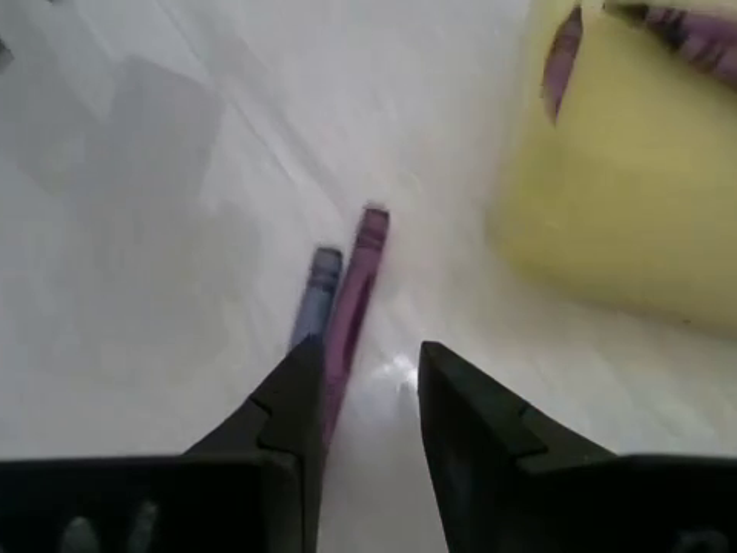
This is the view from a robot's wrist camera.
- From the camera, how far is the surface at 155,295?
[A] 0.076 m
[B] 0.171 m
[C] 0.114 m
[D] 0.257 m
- [B] 0.171 m
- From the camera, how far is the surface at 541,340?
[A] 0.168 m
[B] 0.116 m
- [A] 0.168 m
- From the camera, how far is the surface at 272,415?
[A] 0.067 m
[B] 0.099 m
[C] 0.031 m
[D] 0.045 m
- [A] 0.067 m
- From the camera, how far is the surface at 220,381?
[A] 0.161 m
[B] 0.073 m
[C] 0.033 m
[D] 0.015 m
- [A] 0.161 m
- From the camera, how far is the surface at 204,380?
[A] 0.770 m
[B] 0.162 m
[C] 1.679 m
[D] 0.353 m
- [B] 0.162 m
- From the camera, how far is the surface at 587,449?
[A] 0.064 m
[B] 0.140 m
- [A] 0.064 m
